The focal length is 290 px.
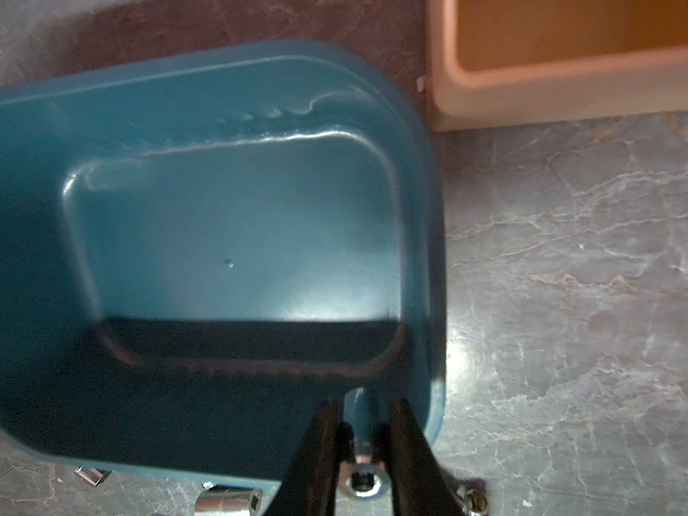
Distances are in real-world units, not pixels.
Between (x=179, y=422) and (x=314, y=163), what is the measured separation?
0.156 meters

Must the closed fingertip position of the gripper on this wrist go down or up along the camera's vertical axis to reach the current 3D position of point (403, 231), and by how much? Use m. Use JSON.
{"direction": "up", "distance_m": 0.062}

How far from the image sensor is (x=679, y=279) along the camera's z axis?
13.5 cm

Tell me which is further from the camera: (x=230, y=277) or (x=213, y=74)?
(x=230, y=277)

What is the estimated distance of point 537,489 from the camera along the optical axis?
0.180 metres

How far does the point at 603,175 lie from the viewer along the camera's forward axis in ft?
0.433

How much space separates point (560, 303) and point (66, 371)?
0.988 feet

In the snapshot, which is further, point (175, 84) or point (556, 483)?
point (556, 483)

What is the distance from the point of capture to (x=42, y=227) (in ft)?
0.620

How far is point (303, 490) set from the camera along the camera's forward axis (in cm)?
6.3

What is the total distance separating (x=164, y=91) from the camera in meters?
0.108

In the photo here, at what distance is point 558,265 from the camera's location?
0.480 feet

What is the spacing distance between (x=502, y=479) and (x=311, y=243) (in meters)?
0.188

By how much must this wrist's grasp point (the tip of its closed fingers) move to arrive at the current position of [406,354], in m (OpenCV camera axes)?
(0.030, 0.002, 0.068)

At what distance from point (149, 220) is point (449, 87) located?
0.637ft

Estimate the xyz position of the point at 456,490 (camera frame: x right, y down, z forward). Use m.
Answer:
(0.076, 0.146, 0.193)

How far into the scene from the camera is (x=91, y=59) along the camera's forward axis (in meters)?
0.176

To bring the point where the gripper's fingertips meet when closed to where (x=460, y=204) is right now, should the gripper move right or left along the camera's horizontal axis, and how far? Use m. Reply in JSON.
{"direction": "right", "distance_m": 0.056}

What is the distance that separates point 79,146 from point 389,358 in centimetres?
20.9

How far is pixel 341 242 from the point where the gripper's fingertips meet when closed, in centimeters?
9.0

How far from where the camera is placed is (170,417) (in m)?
0.177

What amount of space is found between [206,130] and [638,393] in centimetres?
27.1

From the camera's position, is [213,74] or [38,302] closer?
[213,74]

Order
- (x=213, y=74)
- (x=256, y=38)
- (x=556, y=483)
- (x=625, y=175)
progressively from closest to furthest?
(x=213, y=74) → (x=625, y=175) → (x=256, y=38) → (x=556, y=483)

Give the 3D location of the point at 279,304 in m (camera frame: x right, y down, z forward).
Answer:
(-0.039, 0.027, 0.184)

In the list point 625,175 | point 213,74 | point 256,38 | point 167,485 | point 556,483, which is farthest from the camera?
point 167,485

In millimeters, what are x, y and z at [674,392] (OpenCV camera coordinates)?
(181, 69, 148)
